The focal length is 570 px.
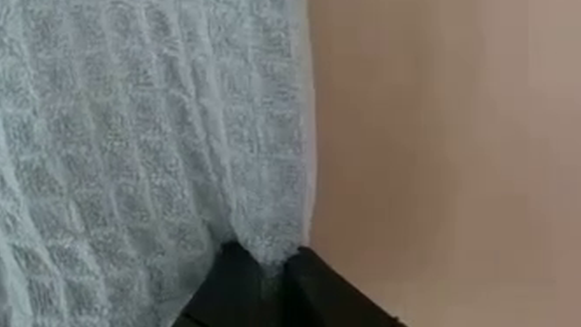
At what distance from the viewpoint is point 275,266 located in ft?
0.309

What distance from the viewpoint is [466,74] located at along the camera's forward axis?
0.386 ft

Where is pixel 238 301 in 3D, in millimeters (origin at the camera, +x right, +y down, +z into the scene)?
(-7, 19, 78)

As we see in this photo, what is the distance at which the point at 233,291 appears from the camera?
81mm

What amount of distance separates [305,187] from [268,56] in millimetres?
26

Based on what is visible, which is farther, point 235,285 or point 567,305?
point 567,305

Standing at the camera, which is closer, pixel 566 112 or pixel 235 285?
pixel 235 285

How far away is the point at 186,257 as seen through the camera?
114 millimetres

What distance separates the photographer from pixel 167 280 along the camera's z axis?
0.379 ft

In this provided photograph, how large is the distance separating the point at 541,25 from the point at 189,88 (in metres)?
0.069

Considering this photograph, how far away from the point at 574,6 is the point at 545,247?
4.9 cm

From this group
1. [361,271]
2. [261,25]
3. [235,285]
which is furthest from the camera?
[361,271]

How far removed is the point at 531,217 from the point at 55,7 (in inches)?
4.14

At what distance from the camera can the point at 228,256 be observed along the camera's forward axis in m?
0.099

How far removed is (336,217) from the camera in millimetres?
123

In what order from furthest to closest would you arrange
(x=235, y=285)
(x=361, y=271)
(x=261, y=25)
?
1. (x=361, y=271)
2. (x=261, y=25)
3. (x=235, y=285)

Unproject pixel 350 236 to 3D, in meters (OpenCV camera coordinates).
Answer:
(0.013, 0.016, 0.124)

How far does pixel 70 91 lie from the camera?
0.349ft

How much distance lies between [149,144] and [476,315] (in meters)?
0.080

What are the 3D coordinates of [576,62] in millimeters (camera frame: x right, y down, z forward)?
(56, -20, 118)

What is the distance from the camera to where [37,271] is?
0.114 m

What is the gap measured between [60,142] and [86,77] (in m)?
0.014

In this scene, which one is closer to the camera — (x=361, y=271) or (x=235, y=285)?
(x=235, y=285)
